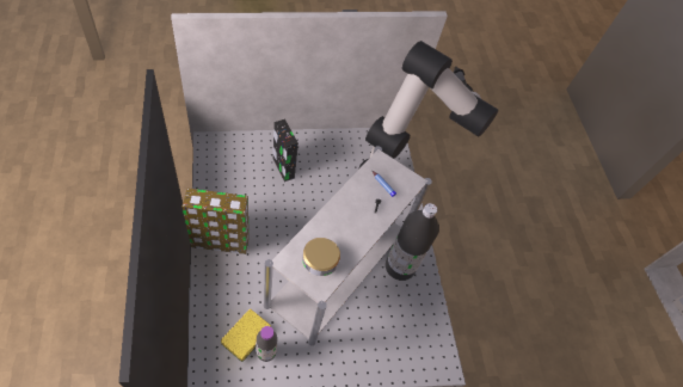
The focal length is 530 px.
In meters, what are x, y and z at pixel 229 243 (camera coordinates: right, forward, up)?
(-0.308, 1.440, -0.137)

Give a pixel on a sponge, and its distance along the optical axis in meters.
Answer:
(244, 335), 1.329 meters

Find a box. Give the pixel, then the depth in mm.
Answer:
(216, 220), 1342 mm

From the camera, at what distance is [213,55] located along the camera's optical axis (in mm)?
1460

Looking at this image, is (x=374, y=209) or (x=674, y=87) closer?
(x=374, y=209)

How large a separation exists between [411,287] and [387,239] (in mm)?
155

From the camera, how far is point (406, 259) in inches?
55.54

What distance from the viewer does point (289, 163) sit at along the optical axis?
1.57 m

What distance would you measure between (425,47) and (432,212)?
426 millimetres

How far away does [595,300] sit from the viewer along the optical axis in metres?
2.45

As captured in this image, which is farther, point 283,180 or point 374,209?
point 283,180

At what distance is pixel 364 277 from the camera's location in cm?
149.0

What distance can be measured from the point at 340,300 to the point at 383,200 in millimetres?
311

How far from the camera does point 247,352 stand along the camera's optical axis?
1.31m

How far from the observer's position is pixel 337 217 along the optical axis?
1.29m

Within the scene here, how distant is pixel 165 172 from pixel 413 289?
836 millimetres

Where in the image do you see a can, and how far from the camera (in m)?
[321, 256], 1.189 m

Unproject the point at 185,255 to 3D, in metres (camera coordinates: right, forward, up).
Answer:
(-0.629, 2.090, -0.248)

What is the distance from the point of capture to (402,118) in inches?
57.77
